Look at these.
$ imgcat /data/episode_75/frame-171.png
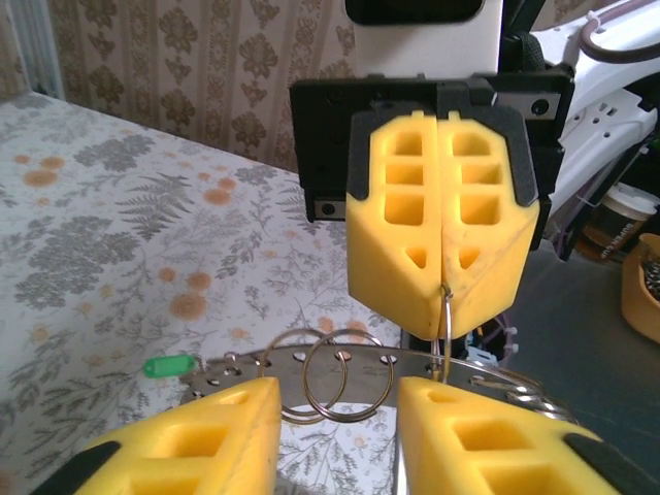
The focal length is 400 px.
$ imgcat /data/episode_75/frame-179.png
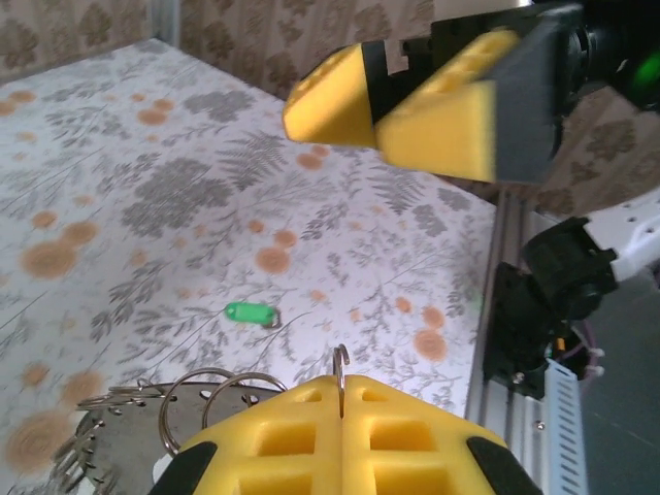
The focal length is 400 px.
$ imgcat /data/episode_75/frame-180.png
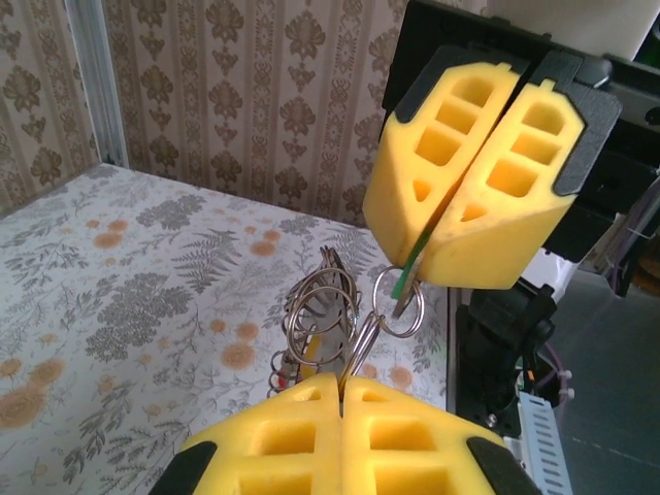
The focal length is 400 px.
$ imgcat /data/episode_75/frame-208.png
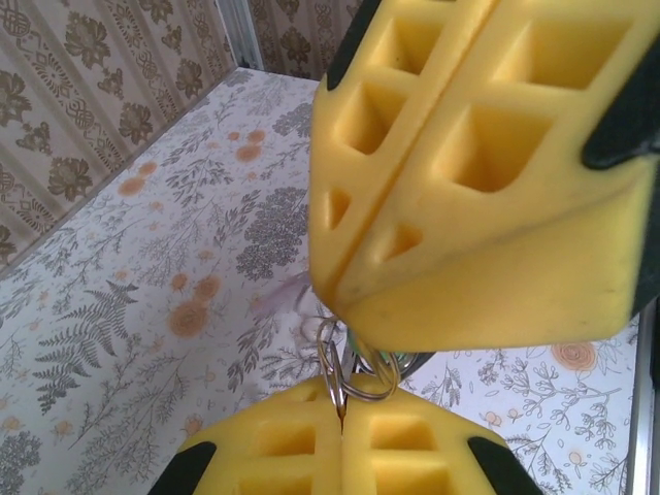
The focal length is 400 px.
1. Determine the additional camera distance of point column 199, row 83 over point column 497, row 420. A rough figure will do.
About 0.41 meters further away.
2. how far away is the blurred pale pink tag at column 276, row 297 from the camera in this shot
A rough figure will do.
Looks like 0.46 meters.
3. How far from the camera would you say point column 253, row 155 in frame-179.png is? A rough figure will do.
0.59 meters or so.
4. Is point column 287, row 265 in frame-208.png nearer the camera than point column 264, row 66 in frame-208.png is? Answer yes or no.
yes
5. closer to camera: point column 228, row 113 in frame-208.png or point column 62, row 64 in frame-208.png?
Point column 62, row 64 in frame-208.png sits closer.
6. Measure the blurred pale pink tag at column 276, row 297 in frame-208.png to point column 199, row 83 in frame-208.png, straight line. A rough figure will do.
It's about 0.52 meters.
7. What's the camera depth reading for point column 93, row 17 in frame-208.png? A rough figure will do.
Estimated at 0.56 meters.
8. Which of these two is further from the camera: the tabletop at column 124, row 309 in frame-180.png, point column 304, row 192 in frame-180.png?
I think point column 304, row 192 in frame-180.png.
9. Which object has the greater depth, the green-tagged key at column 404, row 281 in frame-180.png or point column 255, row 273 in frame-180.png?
That would be point column 255, row 273 in frame-180.png.
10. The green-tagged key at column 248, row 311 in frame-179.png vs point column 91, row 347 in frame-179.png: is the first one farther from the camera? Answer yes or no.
yes
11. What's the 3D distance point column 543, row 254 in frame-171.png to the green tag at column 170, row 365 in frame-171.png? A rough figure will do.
Best guess: 0.65 meters.
